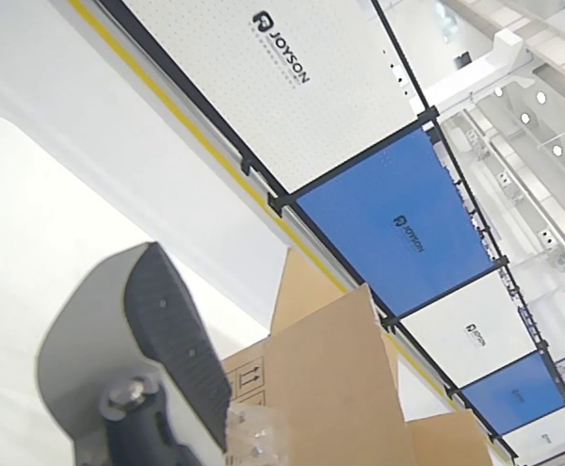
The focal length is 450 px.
1. how far is pixel column 4, row 463 from the box near column 342, row 416 in real life
It comes to 0.9 ft.
2. Along the viewing direction, how far away is the box near column 342, row 416?
Its depth is about 1.2 ft.
3. Report the depth value at pixel column 4, row 463.
1.3 ft or so.
4. Checking: how far is pixel column 523, row 416 from my camera right now?
Estimated at 15.9 ft.
5. need distance pixel column 443, row 285 to pixel column 523, row 416
Around 9.1 ft, point to point.
6. which is nearer, pixel column 426, row 196 or pixel column 207, row 165
That's pixel column 207, row 165.
7. What is the distance between pixel column 426, row 196 and pixel column 333, row 60, measured point to point?
I'd say 3.5 ft.
8. Estimate the distance from the camera to pixel column 333, row 60.
Around 8.0 ft.
